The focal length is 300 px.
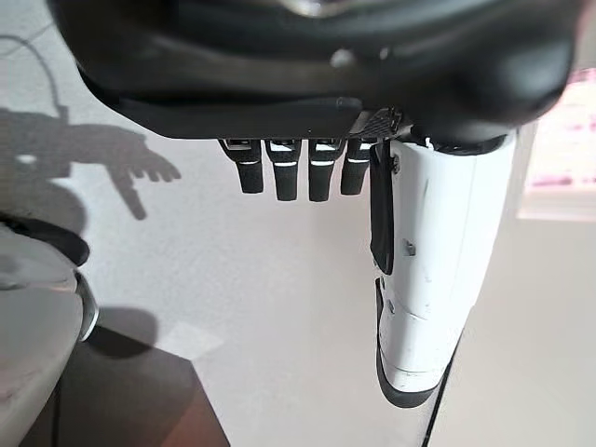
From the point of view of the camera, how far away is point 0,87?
0.45 metres

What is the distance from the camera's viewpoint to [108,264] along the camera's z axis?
552mm

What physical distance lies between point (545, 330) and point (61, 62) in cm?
213.0

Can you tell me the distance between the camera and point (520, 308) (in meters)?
1.67

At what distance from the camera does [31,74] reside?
0.47 meters

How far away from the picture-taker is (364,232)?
43.53 inches

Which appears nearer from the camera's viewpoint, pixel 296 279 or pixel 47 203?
pixel 47 203

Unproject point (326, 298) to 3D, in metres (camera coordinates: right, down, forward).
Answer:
(0.066, 0.262, 0.990)

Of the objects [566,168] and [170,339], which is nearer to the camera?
[170,339]

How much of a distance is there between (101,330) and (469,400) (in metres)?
1.65

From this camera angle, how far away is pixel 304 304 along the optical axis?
3.025ft

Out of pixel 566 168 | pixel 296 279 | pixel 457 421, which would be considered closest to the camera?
pixel 296 279

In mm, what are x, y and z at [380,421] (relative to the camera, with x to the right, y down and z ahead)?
(320, 874, 1302)

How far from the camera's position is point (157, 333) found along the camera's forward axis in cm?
62.3

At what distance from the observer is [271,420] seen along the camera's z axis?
0.87 metres

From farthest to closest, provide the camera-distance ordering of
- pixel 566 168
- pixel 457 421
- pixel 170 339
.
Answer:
pixel 566 168
pixel 457 421
pixel 170 339

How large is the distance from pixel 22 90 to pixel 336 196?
0.75 meters

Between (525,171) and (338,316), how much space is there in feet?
6.88

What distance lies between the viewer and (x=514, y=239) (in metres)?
1.96

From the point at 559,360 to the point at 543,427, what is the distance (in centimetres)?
32.4

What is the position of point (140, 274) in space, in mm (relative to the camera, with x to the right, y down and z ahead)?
(-323, 108, 589)

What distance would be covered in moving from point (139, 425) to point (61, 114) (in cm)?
48.5

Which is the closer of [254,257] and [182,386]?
[182,386]
